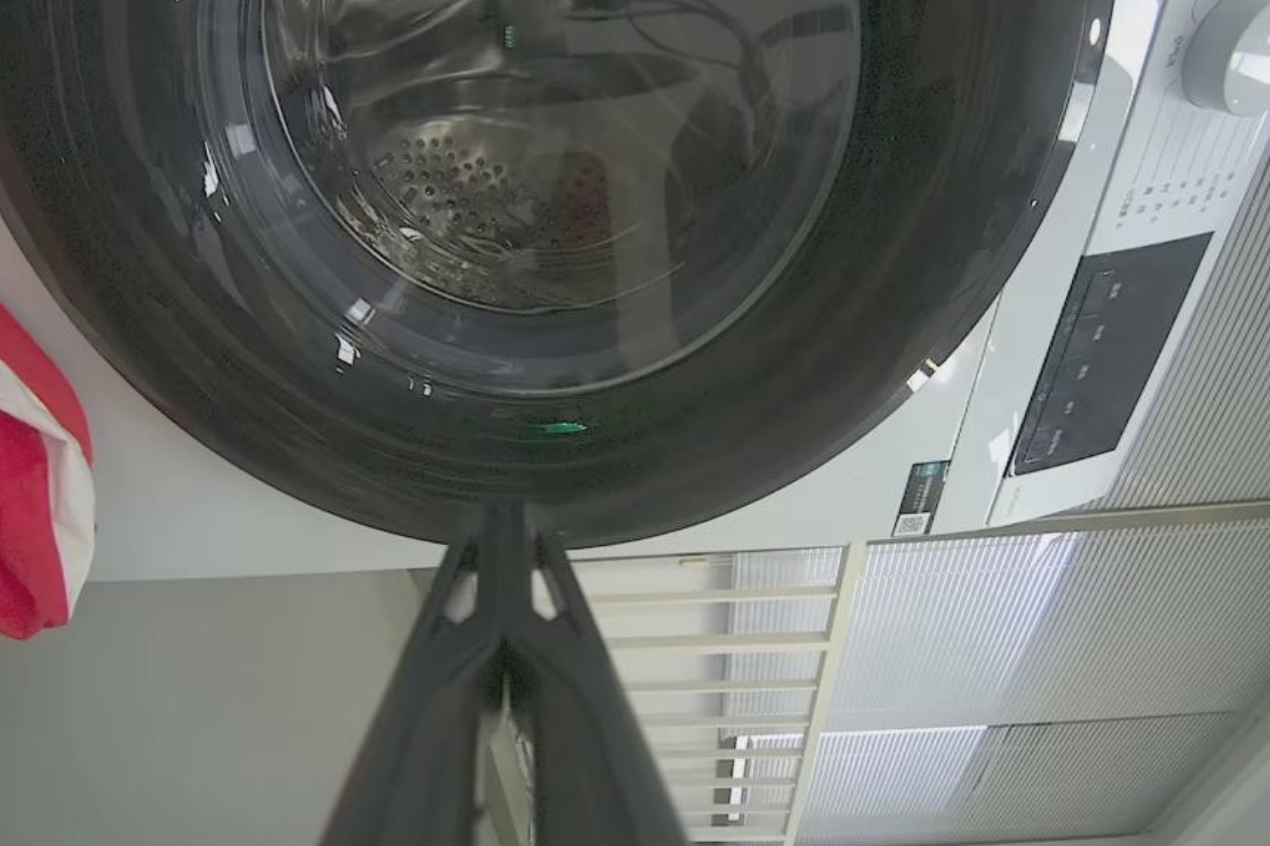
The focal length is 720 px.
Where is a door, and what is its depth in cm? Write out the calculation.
Pixel: (98, 254)
Edge pixels: (5, 214), (1046, 214)
Span in the image = 1046 - 5 = 1041 px
Real span ≈ 48.7 cm
Depth = focal length * real span / span in the image = 720 * 48.7 / 1041 = 33.7 cm
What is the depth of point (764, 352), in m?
0.386
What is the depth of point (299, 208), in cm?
39.5
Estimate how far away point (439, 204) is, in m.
0.408
